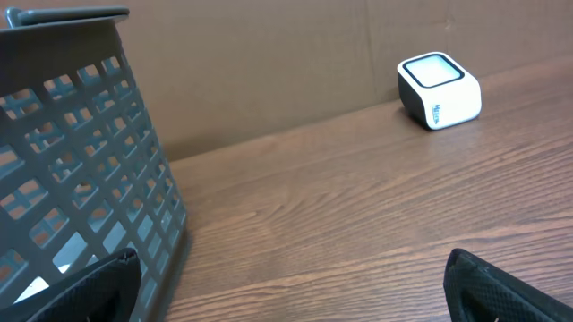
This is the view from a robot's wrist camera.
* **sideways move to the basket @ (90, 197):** Left by 14.6 centimeters.
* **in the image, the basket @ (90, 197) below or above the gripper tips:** Above.
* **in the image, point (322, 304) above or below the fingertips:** Below.
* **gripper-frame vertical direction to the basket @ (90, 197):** Down.
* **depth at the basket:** 21.4 centimeters.
